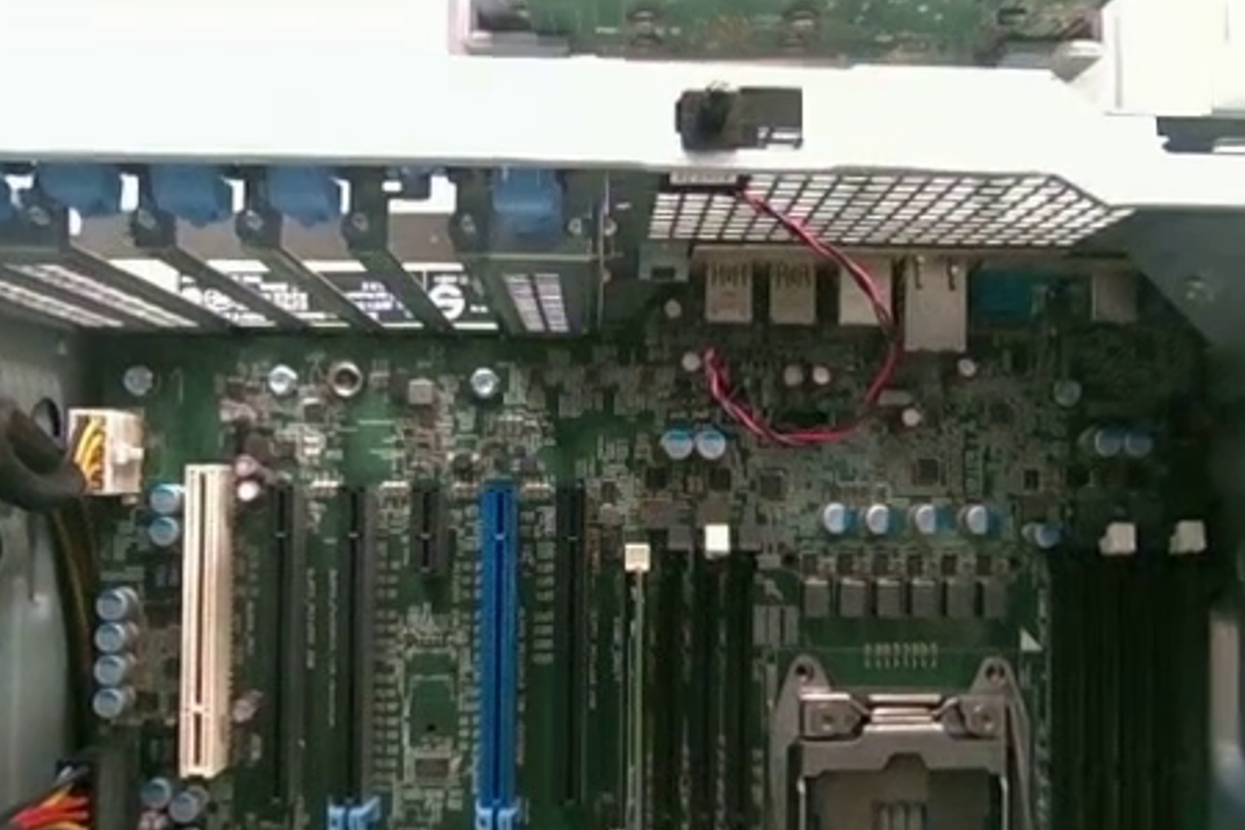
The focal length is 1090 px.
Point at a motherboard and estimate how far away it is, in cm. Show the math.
Pixel: (499, 654)
Opposite edges: (97, 700), (1050, 608)
Size in the image = √((1050 - 97)² + (700 - 608)²) = 957 px
Real size ≈ 27.3 cm
Distance from the camera = focal length · real size / size in the image = 1090 · 27.3 / 957 = 31.1 cm
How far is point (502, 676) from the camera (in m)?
0.305
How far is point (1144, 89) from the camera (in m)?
0.341
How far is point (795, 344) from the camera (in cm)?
31.7
